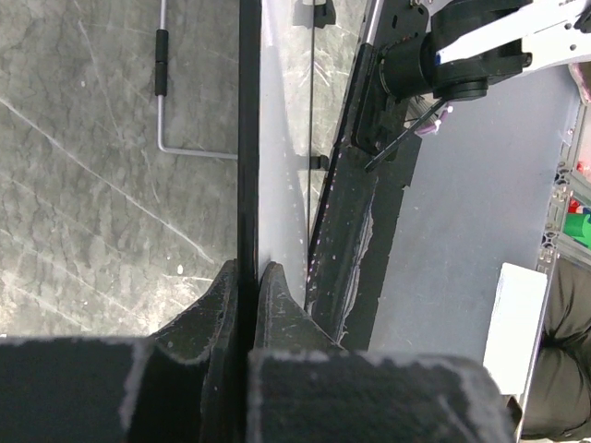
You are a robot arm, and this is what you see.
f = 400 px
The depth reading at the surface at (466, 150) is 58.5 centimeters.
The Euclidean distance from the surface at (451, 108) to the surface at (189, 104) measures 36.4 centimeters.
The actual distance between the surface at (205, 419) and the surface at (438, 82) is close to 39.9 centimeters.
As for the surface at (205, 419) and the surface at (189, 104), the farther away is the surface at (189, 104).
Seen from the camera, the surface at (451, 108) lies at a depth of 54.7 centimeters.
